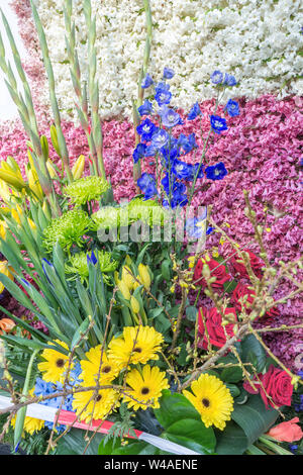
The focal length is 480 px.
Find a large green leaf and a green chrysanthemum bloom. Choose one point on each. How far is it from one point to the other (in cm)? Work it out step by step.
Large green leaf: pixel (184, 423), depth ≈ 84.0 cm
Green chrysanthemum bloom: pixel (83, 266), depth ≈ 88.8 cm
Offset in the image plane ≈ 33.1 cm
Depth offset = 88.8 − 84.0 = 4.8 cm
Straight-line distance = √(offset in the image plane² + depth offset²) = √(33.1² + 4.8²) = 33.4 cm
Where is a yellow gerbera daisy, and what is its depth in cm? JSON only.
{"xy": [211, 400], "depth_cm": 87.4}
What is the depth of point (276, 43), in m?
1.13
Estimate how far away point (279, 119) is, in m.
1.14
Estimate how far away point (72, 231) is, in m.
0.91
